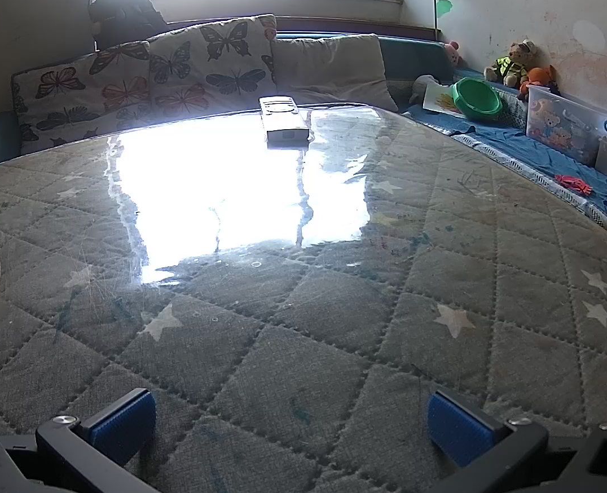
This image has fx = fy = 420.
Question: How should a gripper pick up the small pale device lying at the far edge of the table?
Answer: Gently, by its long sides

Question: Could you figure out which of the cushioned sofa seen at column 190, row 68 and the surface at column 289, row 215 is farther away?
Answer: the cushioned sofa seen at column 190, row 68

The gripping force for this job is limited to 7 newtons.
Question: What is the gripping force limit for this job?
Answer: The gripping force limit is 7 newtons.

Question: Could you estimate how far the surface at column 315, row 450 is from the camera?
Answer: approx. 13.4 cm

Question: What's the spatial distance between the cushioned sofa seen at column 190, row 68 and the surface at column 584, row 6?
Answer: approx. 190.0 cm

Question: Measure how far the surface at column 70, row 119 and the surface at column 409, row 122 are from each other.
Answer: approx. 144.4 cm

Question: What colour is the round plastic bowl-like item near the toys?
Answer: Bright green

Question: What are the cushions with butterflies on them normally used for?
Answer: They are used for leaning on or resting against comfortably.

